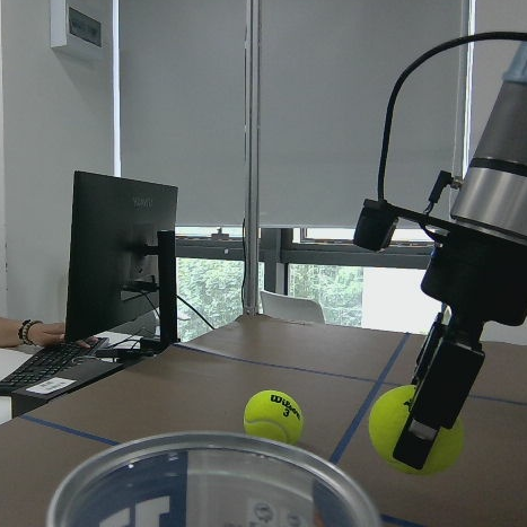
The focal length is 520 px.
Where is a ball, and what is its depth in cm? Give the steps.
Pixel: (272, 414)
Edges: (245, 408), (303, 421)
Size in the image = √((303 − 245)² + (421 − 408)²) = 59 px
True size ≈ 6.7 cm
Distance = focal length × true size / size in the image = 520 × 6.7 / 59 = 59.1 cm
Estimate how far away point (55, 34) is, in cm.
240.4
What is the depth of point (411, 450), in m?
0.364
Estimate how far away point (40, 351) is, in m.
1.331
